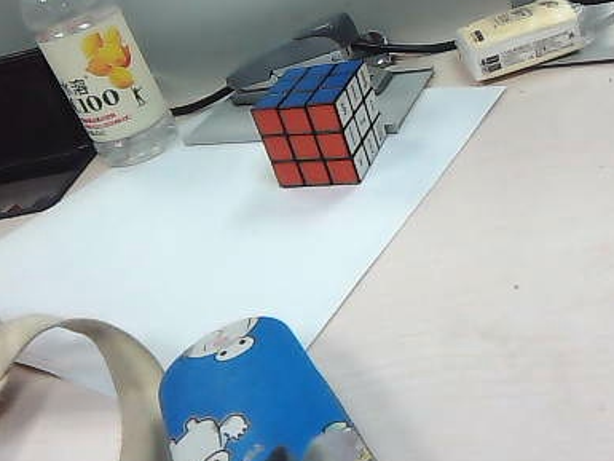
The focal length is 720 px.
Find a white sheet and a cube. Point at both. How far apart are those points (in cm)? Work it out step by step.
White sheet: at (185, 243), depth ≈ 43.9 cm
Cube: at (319, 126), depth ≈ 42.7 cm
Gap in the image plane ≈ 10.8 cm
Depth gap = 43.9 − 42.7 = 1.2 cm
Total distance = √(gap in the image plane² + depth gap²) = √(10.8² + 1.2²) = 10.9 cm
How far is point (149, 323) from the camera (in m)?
0.380
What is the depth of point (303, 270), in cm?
38.2
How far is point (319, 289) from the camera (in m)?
0.365
